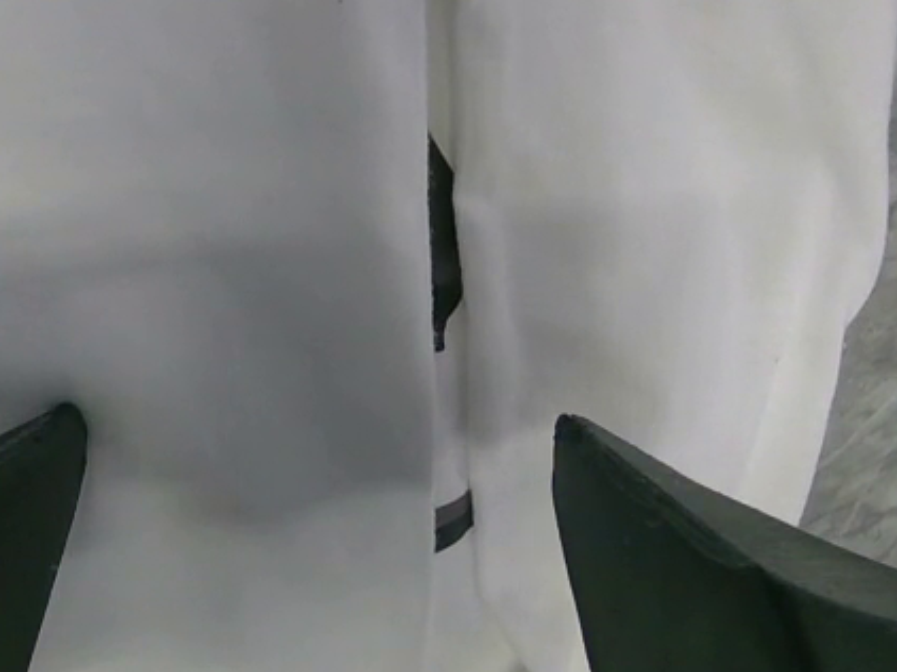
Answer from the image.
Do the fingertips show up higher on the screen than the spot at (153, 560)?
Yes.

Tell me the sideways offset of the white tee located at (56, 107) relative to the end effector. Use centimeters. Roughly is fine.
Left: 4 centimeters.

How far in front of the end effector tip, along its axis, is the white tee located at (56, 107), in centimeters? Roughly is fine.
Around 3 centimeters.

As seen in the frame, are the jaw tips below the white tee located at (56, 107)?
Yes.

